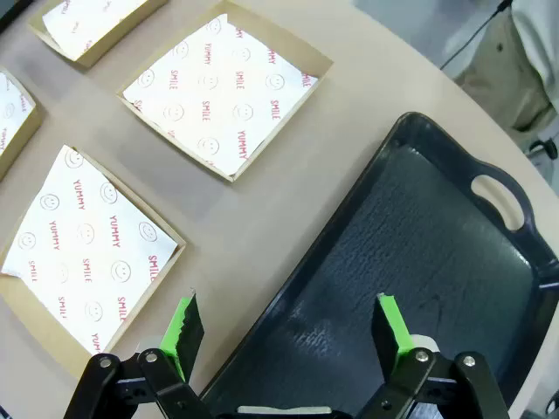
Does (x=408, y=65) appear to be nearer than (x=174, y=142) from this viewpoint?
No

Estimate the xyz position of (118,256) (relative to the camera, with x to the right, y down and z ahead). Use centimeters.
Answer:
(-13.4, 3.3, 23.6)

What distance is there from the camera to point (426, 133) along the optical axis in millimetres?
272

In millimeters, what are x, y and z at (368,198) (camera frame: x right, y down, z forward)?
(75, -16, 265)

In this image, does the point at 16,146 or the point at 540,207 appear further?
the point at 540,207

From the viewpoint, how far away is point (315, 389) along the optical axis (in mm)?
232

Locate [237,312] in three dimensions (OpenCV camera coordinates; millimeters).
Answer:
(-34, 76, 241)

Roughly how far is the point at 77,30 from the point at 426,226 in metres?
0.428

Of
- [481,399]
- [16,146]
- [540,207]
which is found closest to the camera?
[481,399]

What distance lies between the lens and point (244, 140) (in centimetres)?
26.3

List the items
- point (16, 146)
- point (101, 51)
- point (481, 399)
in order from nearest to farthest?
point (481, 399) < point (16, 146) < point (101, 51)

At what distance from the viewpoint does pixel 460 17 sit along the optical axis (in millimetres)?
1128

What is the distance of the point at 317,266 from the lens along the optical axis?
24.9cm

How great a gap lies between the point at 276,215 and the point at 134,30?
0.249 metres

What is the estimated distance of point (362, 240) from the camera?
0.846ft

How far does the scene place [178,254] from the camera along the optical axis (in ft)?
0.793

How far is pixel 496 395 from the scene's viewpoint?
65mm

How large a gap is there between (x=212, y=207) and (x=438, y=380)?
0.209m

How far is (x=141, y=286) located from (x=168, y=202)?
0.238ft

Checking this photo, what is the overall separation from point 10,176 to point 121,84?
5.86 inches

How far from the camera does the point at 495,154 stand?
0.303 meters

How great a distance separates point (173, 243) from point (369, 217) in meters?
0.163
